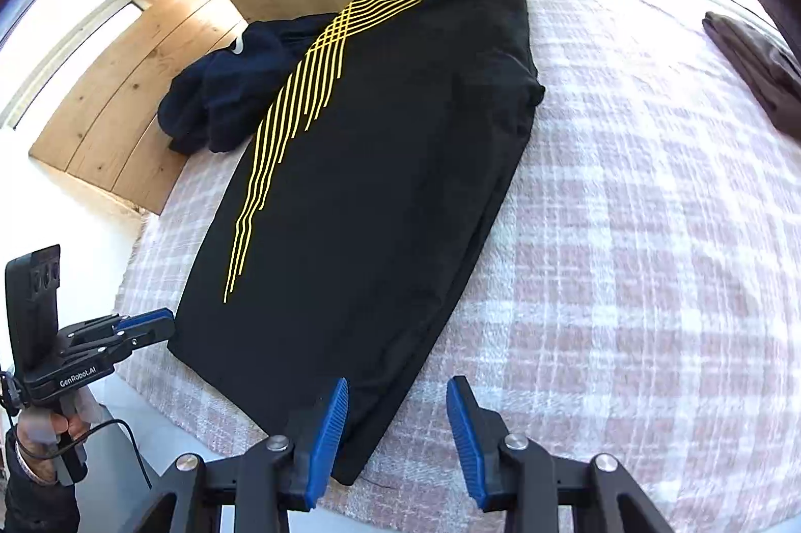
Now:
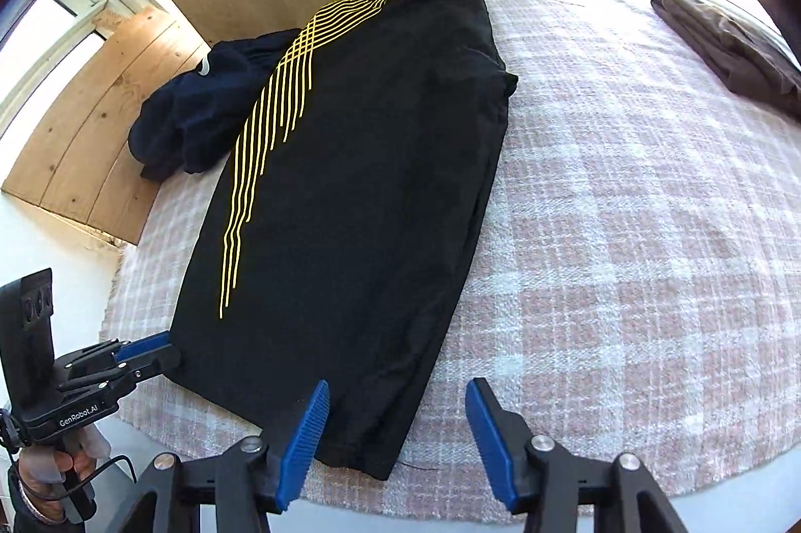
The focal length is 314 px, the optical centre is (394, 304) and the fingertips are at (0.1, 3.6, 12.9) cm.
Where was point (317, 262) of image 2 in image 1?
[319, 265]
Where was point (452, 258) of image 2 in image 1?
[447, 277]
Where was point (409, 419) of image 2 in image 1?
[381, 431]
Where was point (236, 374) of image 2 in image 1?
[233, 359]
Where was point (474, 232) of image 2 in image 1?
[474, 253]
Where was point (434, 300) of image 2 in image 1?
[422, 319]
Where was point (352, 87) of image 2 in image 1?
[378, 81]
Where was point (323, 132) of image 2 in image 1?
[344, 125]
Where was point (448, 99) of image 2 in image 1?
[469, 105]
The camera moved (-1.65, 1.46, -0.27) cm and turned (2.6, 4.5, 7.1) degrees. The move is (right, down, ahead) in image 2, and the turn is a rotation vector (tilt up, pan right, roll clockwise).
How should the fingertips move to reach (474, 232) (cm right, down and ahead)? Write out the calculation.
Match in image 1: (474, 253)
Lens distortion: small
With the camera's turn undone = (474, 253) rotated by (-2.6, -4.5, -7.1) degrees = (442, 260)
Parallax in x = 442 - 474 = -32 px
Pixels from centre = 442 - 394 = 48 px
Depth = (focal length × move right - pixels from centre × move ahead) / parallax = (314 × (-1.65) - 48 × (-0.27)) / (-32) = (-518.1 - (-12.96)) / (-32) = -505.14 / (-32) = 15.8 cm
Right of the camera ≈ 4.2 cm
Down from the camera ≈ -3.8 cm
From the fingertips = (right, down, depth) - fingertips = (4.2, -3.8, 15.8) - (0.1, 3.6, 12.9) = (4.1, -7.4, 2.9) cm
If I closed now, would that point be between the fingertips? no
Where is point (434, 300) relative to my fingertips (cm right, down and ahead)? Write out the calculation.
Match in image 1: (422, 319)
Lens distortion: small
With the camera's turn undone = (422, 319) rotated by (-2.6, -4.5, -7.1) degrees = (400, 331)
Parallax in x = 400 - 434 = -34 px
Pixels from centre = 400 - 394 = 6 px
Depth = (focal length × move right - pixels from centre × move ahead) / parallax = (314 × (-1.65) - 6 × (-0.27)) / (-34) = (-518.1 - (-1.62)) / (-34) = -516.48 / (-34) = 15.2 cm
Right of the camera = (x - centre x) × depth / focal length = (434 - 394) × 15.2 / 314 = 1.9 cm
Down from the camera = (y - centre y) × depth / focal length = (300 - 304) × 15.2 / 314 = -0.2 cm
From the fingertips = (right, down, depth) - fingertips = (1.9, -0.2, 15.2) - (0.1, 3.6, 12.9) = (1.8, -3.8, 2.3) cm
If I closed now, would that point be between the fingertips? no
